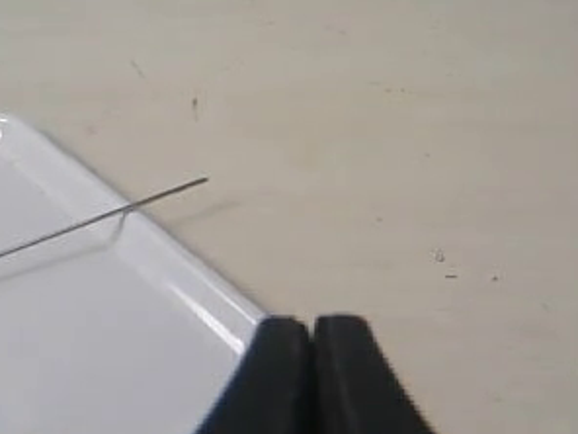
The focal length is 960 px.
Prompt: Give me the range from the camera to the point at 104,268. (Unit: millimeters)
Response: Approx. 421 mm.

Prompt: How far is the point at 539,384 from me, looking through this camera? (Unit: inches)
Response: Approx. 14.3 in.

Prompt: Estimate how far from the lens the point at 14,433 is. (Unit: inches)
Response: Approx. 13.9 in.

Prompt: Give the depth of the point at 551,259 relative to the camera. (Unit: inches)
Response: Approx. 16.4 in.

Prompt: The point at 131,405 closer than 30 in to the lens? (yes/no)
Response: Yes.

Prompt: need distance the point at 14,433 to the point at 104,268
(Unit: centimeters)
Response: Approx. 8.9 cm.

